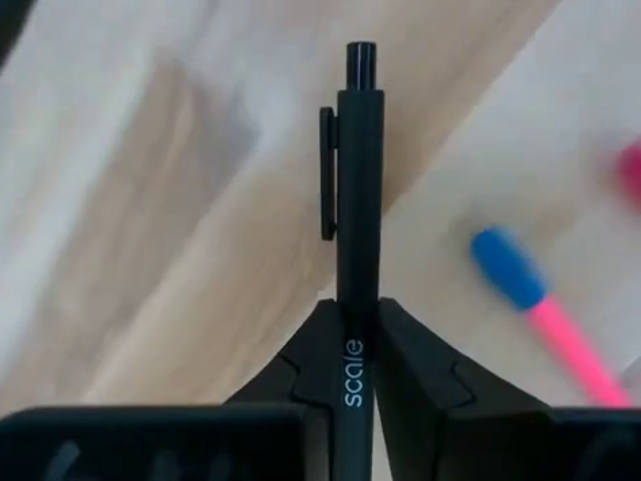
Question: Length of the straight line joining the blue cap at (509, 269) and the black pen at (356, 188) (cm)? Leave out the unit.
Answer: 6.0

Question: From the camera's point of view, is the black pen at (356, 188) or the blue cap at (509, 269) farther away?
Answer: blue cap

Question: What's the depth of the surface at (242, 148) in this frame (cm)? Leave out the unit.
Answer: 13.7

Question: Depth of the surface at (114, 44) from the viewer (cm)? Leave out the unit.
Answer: 13.6

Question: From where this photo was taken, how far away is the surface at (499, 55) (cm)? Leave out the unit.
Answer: 12.3

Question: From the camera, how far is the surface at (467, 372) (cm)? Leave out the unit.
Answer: 6.8

